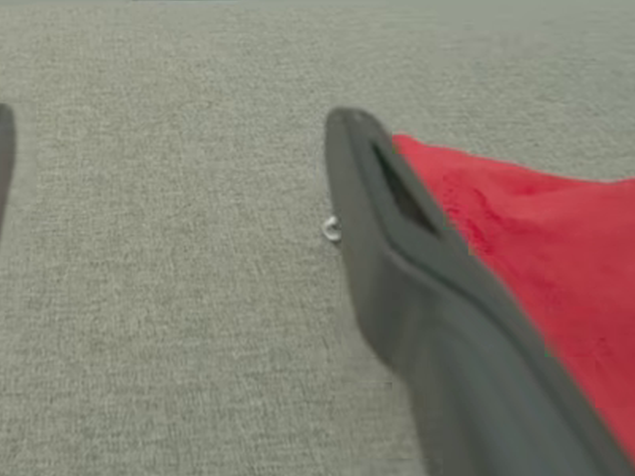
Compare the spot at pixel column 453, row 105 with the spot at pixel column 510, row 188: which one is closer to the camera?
The spot at pixel column 510, row 188.
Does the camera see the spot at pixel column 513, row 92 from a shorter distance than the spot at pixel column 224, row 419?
Nope.
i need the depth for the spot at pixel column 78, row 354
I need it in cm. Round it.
Approximately 23 centimetres.
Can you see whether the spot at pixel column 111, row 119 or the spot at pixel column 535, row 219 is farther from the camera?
The spot at pixel column 111, row 119.
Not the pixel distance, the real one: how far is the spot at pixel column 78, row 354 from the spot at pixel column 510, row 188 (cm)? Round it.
Approximately 14 centimetres.
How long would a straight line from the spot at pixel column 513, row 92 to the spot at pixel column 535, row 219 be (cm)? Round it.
Approximately 16 centimetres.
